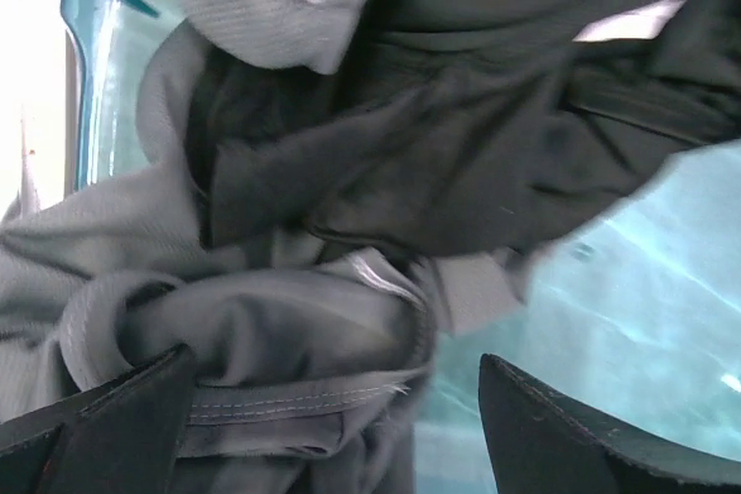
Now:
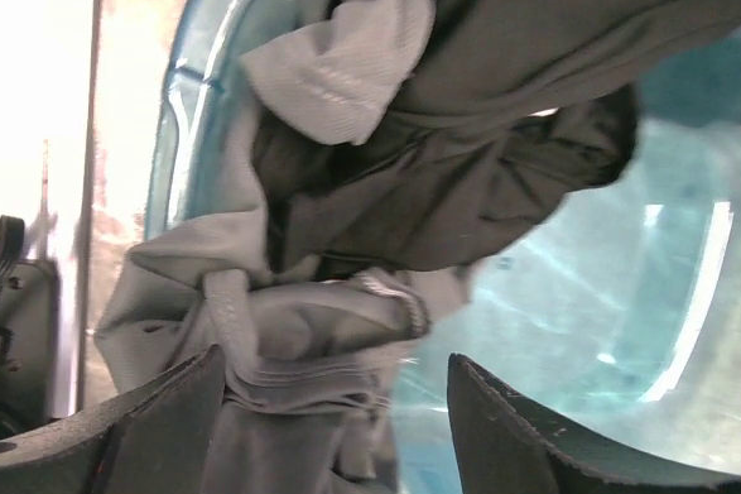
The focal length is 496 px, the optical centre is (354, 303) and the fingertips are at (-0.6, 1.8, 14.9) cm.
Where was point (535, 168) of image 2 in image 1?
[627, 120]
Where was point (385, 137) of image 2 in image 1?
[388, 71]
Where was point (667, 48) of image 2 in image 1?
out of view
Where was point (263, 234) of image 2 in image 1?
[189, 199]
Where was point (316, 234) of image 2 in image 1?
[260, 197]
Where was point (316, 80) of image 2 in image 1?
out of view
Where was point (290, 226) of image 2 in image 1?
[216, 185]
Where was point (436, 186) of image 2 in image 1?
[464, 141]
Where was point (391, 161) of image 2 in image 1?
[388, 100]
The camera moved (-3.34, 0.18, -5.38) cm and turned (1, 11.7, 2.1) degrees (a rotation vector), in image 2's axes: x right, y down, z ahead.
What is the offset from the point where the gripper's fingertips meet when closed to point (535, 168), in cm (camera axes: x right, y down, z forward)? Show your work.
Match in image 1: (627, 120)
Lens distortion: small
Corrected for the turn = (627, 120) rotated by (-1, -11.7, -2.1) degrees = (500, 137)
Disparity in x = 500 - 535 = -35 px
Pixels from centre = 500 - 354 = 146 px
Depth = (focal length * move right - pixels from centre * move ahead) / disparity = (496 * (-3.34) - 146 * (-5.38)) / (-35) = (-1656.64 - (-785.48)) / (-35) = -871.16 / (-35) = 24.9 cm
Right of the camera = (x - centre x) * depth / focal length = (535 - 354) * 24.9 / 496 = 9.1 cm
Down from the camera = (y - centre y) * depth / focal length = (168 - 303) * 24.9 / 496 = -6.8 cm
Offset = (right, down, depth) - fingertips = (9.1, -6.8, 24.9) - (-0.6, 1.8, 14.9) = (9.7, -8.6, 10.0) cm
Between the fingers? no
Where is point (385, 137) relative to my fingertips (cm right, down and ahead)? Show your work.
Match in image 1: (388, 71)
Lens distortion: small
Corrected for the turn = (388, 71) rotated by (-1, -11.7, -2.1) degrees = (278, 80)
Disparity in x = 278 - 385 = -107 px
Pixels from centre = 278 - 354 = -76 px
Depth = (focal length * move right - pixels from centre * move ahead) / disparity = (496 * (-3.34) - (-76) * (-5.38)) / (-107) = (-1656.64 - 408.88) / (-107) = -2065.52 / (-107) = 19.3 cm
Right of the camera = (x - centre x) * depth / focal length = (385 - 354) * 19.3 / 496 = 1.2 cm
Down from the camera = (y - centre y) * depth / focal length = (137 - 303) * 19.3 / 496 = -6.5 cm
Offset = (right, down, depth) - fingertips = (1.2, -6.5, 19.3) - (-0.6, 1.8, 14.9) = (1.8, -8.3, 4.4) cm
Between the fingers? no
